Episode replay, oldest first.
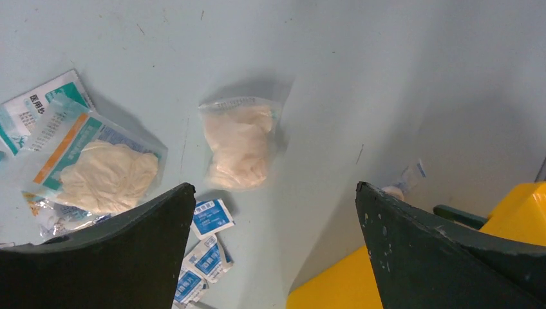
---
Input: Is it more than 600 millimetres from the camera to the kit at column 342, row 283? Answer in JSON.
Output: {"answer": false}
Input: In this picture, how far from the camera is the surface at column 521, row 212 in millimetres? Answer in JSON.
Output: {"answer_mm": 270}
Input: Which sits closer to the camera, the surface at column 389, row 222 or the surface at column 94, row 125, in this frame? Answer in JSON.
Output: {"answer": "surface at column 389, row 222"}
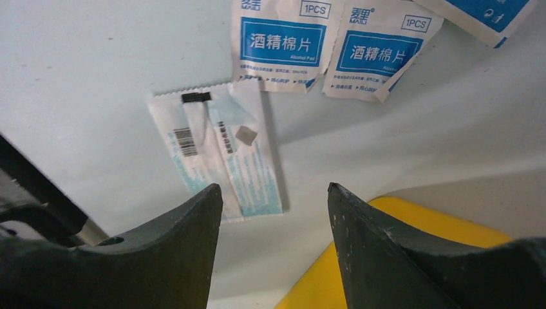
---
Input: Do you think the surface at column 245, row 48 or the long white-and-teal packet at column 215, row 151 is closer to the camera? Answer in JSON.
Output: {"answer": "surface at column 245, row 48"}
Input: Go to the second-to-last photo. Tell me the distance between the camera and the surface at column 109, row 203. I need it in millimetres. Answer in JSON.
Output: {"answer_mm": 286}
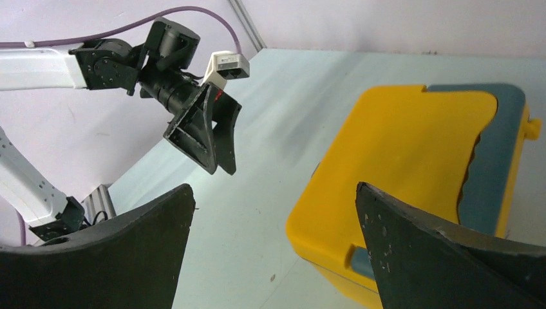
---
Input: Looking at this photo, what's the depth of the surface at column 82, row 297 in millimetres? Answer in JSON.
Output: {"answer_mm": 64}
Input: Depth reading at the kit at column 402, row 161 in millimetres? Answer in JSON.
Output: {"answer_mm": 237}
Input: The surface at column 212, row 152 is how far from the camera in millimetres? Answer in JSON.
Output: {"answer_mm": 382}
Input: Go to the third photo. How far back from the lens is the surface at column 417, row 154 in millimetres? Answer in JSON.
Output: {"answer_mm": 234}
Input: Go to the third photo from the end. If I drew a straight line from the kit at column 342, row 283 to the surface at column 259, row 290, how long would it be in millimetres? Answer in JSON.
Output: {"answer_mm": 107}
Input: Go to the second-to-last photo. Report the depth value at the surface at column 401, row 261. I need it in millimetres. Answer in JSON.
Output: {"answer_mm": 61}
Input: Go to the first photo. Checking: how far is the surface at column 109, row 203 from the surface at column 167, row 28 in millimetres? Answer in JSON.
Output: {"answer_mm": 196}
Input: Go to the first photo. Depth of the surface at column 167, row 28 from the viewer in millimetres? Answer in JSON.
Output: {"answer_mm": 298}
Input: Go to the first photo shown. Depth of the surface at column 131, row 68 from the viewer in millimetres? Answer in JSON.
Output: {"answer_mm": 298}
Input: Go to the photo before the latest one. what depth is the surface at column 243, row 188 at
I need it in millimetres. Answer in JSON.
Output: {"answer_mm": 185}
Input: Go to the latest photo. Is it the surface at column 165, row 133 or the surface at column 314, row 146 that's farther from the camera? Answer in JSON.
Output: {"answer": "surface at column 314, row 146"}
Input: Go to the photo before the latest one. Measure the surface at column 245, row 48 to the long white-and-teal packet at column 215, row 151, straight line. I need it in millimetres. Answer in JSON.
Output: {"answer_mm": 63}
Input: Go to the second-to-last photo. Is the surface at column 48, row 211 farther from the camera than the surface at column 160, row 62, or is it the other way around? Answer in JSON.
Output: {"answer": "surface at column 48, row 211"}
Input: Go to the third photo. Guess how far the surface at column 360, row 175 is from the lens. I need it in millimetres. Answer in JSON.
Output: {"answer_mm": 249}
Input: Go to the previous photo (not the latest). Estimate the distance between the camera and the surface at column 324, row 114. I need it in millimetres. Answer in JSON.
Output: {"answer_mm": 156}
